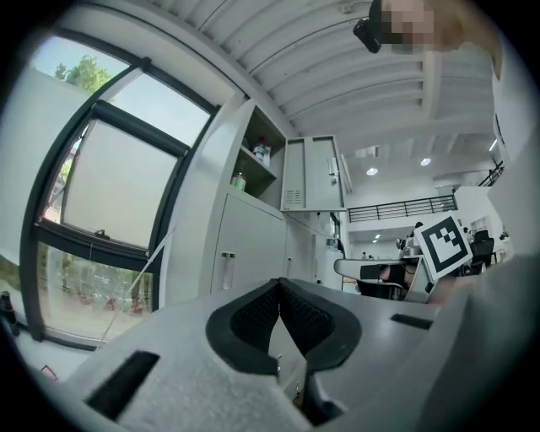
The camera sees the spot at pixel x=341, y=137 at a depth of 149.0 centimetres.
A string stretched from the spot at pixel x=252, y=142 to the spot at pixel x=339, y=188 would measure 51.3 centimetres.
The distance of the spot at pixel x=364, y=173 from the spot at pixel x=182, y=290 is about 715.0 centimetres.
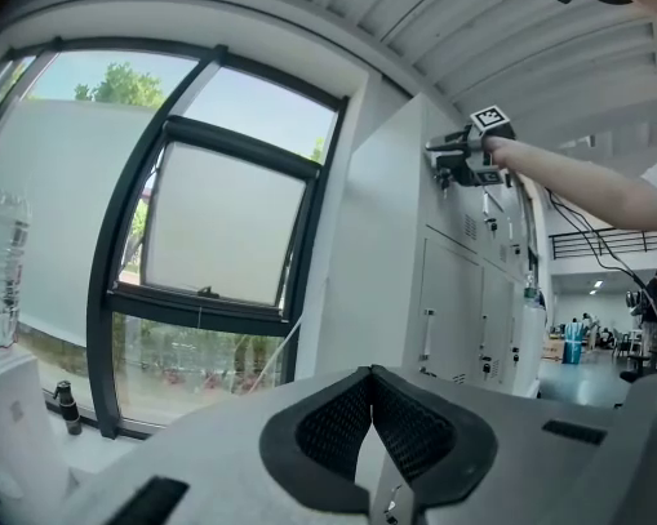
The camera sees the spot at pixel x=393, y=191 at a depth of 46.9 centimetres.
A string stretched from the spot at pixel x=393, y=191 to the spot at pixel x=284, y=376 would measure 92.7 centimetres.
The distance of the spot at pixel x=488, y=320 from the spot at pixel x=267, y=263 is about 104.4 centimetres.
